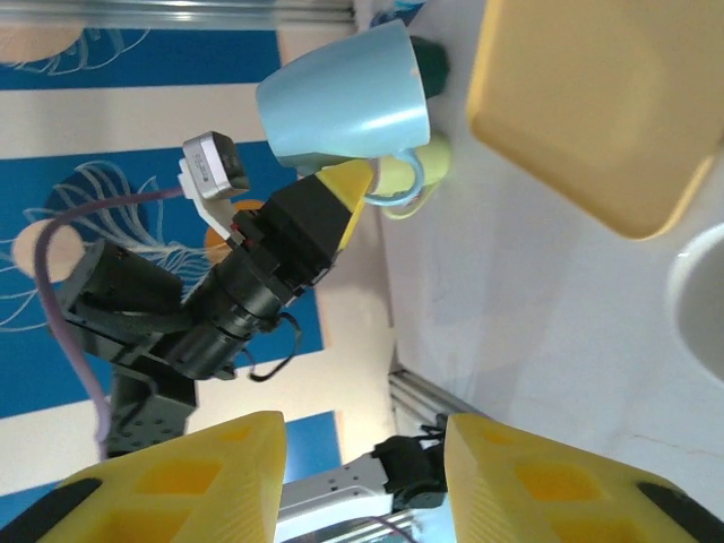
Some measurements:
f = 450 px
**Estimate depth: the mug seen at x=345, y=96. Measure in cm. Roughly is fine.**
27cm

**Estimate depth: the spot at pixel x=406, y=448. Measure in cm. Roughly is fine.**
58cm

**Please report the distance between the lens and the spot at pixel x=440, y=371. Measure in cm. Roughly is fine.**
70cm

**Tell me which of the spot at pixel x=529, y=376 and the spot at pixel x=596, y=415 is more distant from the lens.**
the spot at pixel x=529, y=376

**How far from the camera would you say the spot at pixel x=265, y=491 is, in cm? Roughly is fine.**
8cm

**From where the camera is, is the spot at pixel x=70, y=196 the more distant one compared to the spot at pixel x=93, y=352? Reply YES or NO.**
YES

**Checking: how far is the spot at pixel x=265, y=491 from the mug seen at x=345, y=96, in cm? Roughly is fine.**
25cm

